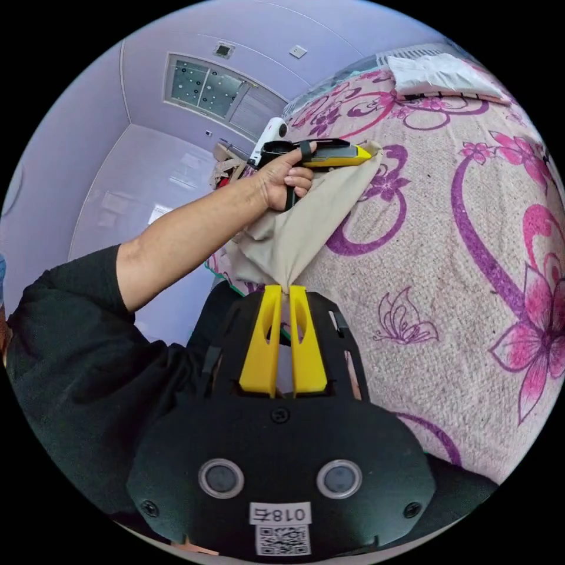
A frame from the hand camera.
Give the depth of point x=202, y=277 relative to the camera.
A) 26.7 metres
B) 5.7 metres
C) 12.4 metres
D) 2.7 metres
D
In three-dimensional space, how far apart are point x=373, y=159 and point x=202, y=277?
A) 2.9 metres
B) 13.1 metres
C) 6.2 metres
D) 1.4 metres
A
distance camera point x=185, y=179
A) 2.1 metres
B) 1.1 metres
A
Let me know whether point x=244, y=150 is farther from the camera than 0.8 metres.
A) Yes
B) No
A
